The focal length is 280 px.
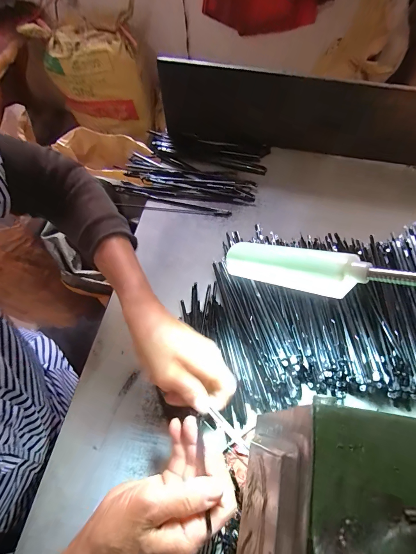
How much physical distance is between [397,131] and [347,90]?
12.3 centimetres

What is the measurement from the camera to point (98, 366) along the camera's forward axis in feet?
1.128

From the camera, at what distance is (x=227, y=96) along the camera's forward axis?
469 millimetres

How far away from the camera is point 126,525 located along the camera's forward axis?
0.621ft

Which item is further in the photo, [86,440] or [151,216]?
[151,216]

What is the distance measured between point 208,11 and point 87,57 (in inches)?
18.97

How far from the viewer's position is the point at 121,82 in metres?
1.181

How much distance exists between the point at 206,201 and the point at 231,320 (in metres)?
0.212

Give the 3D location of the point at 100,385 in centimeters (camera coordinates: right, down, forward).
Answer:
(-12.8, 13.2, 33.4)

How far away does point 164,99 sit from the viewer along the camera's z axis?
0.488m

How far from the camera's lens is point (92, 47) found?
1.112m

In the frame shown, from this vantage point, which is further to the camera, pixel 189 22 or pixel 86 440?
pixel 189 22

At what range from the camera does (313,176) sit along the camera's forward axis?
48.3 cm

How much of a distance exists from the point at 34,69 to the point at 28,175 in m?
1.536

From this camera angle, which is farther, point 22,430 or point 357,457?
point 22,430

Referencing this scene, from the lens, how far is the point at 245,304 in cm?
33.8

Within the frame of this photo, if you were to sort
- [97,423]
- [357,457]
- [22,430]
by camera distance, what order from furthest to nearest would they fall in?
[97,423] → [22,430] → [357,457]

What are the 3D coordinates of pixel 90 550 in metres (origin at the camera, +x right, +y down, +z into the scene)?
(-0.083, 0.196, 0.187)

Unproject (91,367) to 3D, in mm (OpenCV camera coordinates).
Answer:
(-142, 113, 344)

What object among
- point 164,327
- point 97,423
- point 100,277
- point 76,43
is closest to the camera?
point 164,327

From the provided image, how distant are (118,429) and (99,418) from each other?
0.028m

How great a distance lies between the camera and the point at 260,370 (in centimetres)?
29.6

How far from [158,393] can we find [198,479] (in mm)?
125
